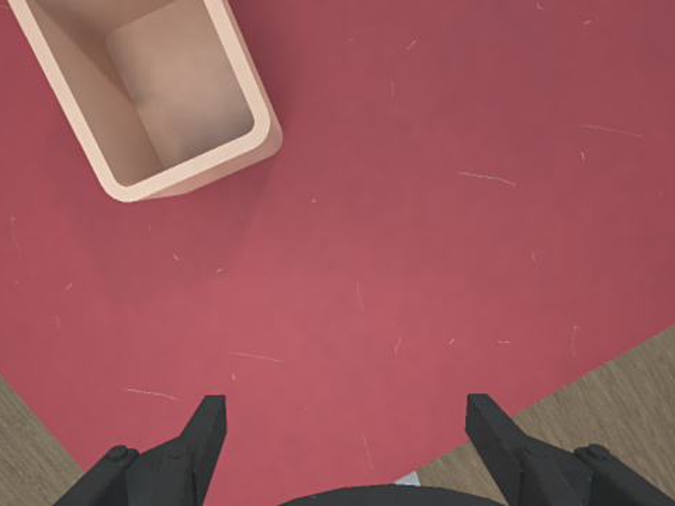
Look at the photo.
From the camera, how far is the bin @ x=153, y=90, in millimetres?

Roughly 259 mm from the viewpoint.

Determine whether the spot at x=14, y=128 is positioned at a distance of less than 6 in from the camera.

no

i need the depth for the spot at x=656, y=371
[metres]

About 1.336 m.

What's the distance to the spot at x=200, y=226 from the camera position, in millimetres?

280 mm from the camera.

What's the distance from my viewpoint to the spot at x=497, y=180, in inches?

The camera is 11.2 in from the spot at x=497, y=180.

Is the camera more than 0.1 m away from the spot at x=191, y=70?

yes

